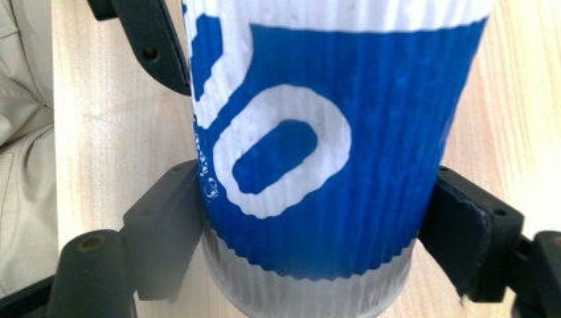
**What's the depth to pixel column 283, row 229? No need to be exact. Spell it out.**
Six centimetres.

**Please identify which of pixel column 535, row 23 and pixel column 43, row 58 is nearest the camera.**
Pixel column 535, row 23.

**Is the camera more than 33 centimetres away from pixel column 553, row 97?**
No.

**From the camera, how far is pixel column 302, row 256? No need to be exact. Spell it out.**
Six centimetres.

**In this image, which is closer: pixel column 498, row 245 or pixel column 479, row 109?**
Pixel column 498, row 245.

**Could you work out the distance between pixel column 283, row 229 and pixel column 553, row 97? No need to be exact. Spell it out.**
Twenty-five centimetres.

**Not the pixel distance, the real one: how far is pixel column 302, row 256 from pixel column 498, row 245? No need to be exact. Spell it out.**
Five centimetres.

